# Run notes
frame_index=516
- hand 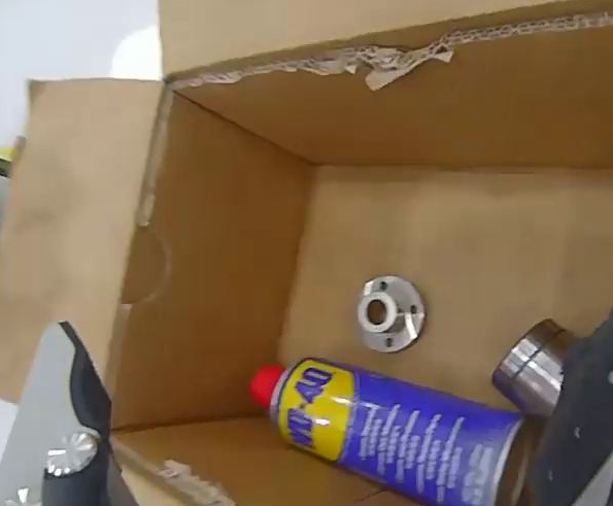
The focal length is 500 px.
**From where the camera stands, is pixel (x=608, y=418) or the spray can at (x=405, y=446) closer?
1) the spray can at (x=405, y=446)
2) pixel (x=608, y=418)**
2)

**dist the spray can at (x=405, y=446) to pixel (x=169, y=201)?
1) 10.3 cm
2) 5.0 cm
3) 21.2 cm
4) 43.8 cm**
3)

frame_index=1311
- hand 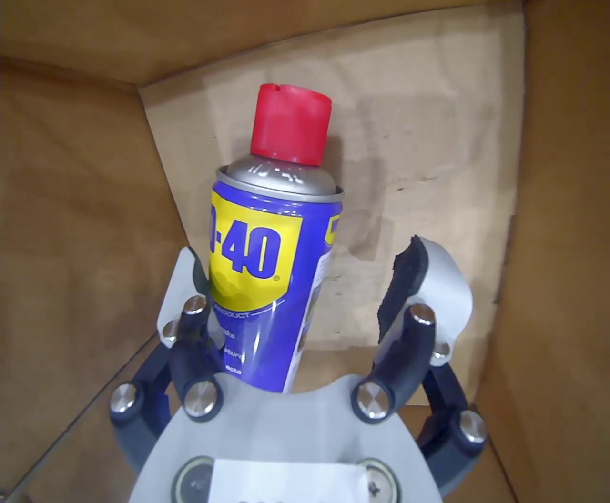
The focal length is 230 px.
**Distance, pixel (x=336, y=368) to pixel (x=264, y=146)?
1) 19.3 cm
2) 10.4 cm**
1)

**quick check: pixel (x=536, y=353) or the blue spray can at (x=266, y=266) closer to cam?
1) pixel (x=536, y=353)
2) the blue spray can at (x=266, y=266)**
2)

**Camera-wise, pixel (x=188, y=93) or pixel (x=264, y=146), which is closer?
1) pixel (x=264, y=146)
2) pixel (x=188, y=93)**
1)

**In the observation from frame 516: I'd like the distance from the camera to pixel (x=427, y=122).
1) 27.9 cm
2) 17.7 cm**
1)

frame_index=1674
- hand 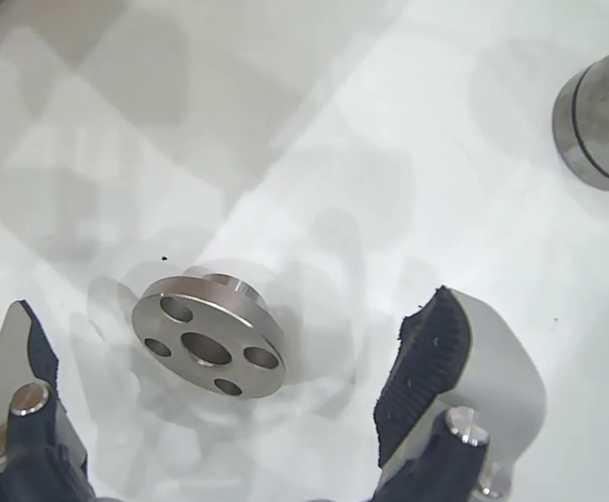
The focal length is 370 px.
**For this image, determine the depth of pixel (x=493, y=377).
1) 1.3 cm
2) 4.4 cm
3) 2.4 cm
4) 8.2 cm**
4)

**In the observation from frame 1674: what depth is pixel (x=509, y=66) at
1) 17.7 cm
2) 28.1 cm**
1)

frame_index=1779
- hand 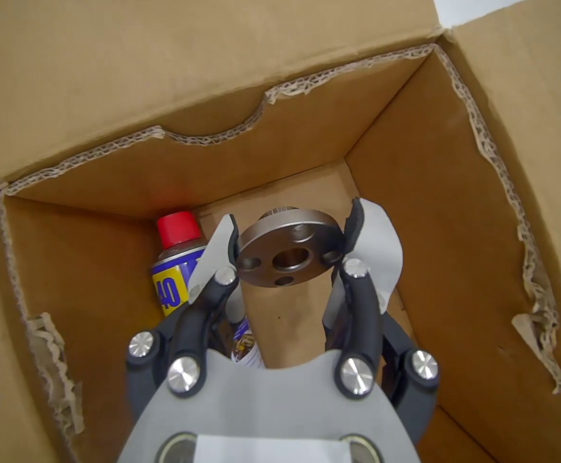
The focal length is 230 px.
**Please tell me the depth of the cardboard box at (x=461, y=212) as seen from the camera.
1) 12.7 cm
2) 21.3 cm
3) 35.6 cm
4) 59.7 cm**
1)

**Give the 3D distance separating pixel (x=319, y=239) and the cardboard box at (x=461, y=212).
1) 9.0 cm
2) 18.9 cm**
1)

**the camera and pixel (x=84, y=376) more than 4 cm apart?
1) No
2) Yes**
2)

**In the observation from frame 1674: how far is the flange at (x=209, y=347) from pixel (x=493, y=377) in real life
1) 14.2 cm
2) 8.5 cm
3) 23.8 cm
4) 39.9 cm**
2)

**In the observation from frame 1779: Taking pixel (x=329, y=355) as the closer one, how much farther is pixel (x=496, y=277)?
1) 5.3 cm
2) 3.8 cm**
1)

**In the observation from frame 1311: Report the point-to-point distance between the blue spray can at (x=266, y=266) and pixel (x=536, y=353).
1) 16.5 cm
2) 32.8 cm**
1)

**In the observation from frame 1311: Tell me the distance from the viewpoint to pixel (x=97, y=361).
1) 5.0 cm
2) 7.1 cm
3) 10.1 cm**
3)

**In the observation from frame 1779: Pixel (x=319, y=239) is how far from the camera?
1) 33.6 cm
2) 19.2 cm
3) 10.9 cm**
3)

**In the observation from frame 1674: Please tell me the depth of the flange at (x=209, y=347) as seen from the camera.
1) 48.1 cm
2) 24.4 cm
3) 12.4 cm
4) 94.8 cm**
3)

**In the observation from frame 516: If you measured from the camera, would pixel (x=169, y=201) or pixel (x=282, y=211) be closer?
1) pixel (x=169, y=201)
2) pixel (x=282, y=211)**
1)

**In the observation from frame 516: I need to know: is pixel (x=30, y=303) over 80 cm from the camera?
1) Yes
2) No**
2)

